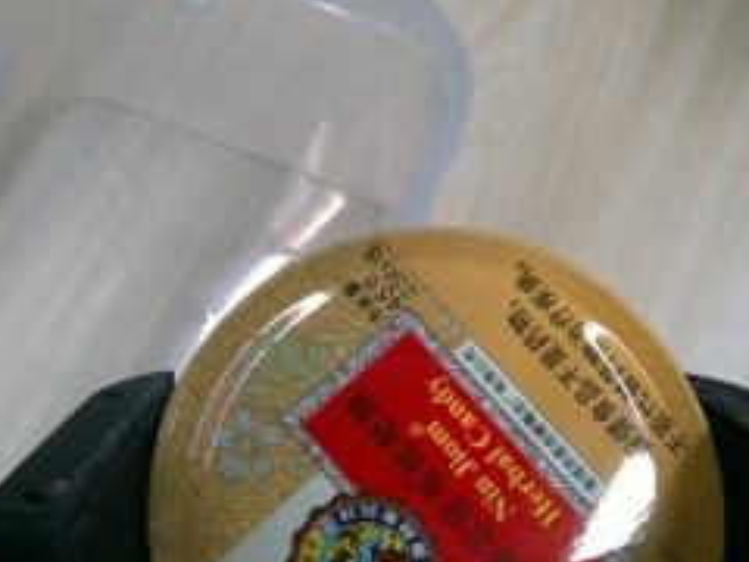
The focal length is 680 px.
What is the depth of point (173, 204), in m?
0.27
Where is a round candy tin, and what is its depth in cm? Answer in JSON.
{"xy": [438, 482], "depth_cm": 7.9}
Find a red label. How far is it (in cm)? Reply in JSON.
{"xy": [404, 432], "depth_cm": 7.9}
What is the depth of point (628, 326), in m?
0.08
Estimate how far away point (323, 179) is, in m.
0.28
